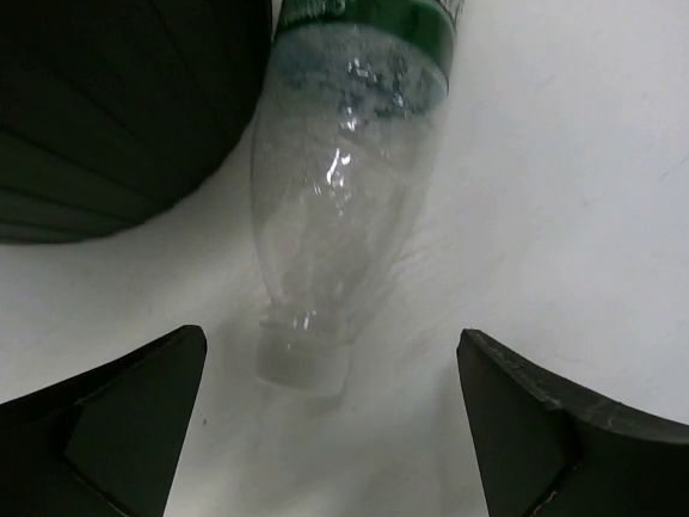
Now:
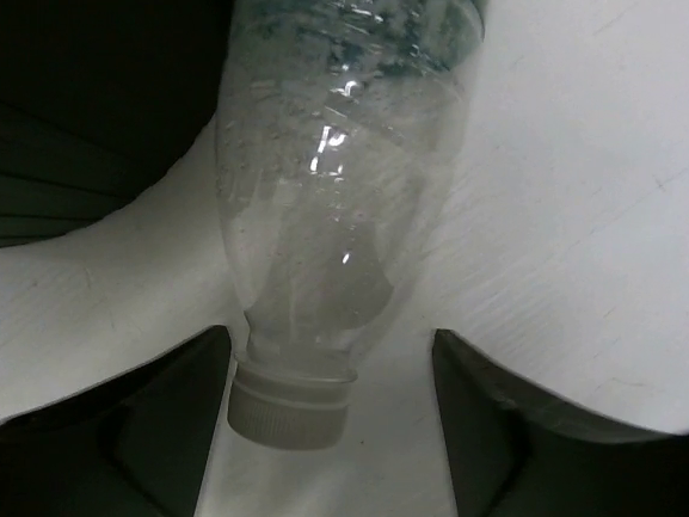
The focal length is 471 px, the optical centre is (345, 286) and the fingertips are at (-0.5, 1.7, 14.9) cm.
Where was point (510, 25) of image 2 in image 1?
[470, 84]
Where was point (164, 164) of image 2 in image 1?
[198, 179]
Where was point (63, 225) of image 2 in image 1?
[118, 225]
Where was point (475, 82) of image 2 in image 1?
[443, 125]
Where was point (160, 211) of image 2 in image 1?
[193, 218]
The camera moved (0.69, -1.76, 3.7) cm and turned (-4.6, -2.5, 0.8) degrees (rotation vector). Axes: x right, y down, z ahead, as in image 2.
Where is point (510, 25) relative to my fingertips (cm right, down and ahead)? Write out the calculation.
Match in image 1: (470, 84)
Lens distortion: small, but the point shifts too little to triangulate reliably
Estimated depth ≈ 15.0 cm
Right of the camera = (x - centre x) * depth / focal length = (510 - 345) * 15.0 / 471 = 5.3 cm
Down from the camera = (y - centre y) * depth / focal length = (25 - 286) * 15.0 / 471 = -8.3 cm
Offset = (right, down, depth) - fingertips = (5.3, -8.3, 15.0) - (-0.5, 1.7, 14.9) = (5.8, -10.0, 0.1) cm
If I closed now, would that point be between the fingertips? no
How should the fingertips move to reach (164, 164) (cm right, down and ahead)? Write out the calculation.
Match in image 1: (198, 179)
Lens distortion: small
Without the rotation = (198, 179) rotated by (4.6, 2.5, -0.8) degrees = (216, 142)
Parallax in x = 216 - 164 = 52 px
Pixels from centre = 216 - 345 = -129 px
Depth = (focal length * move right - pixels from centre * move ahead) / parallax = (471 * 0.69 - (-129) * 3.7) / 52 = (324.99 - (-477.3)) / 52 = 802.29 / 52 = 15.4 cm
Right of the camera = (x - centre x) * depth / focal length = (164 - 345) * 15.4 / 471 = -5.9 cm
Down from the camera = (y - centre y) * depth / focal length = (164 - 286) * 15.4 / 471 = -4.0 cm
Offset = (right, down, depth) - fingertips = (-5.9, -4.0, 15.4) - (-0.5, 1.7, 14.9) = (-5.4, -5.7, 0.5) cm
If I closed now, would that point be between the fingertips? no
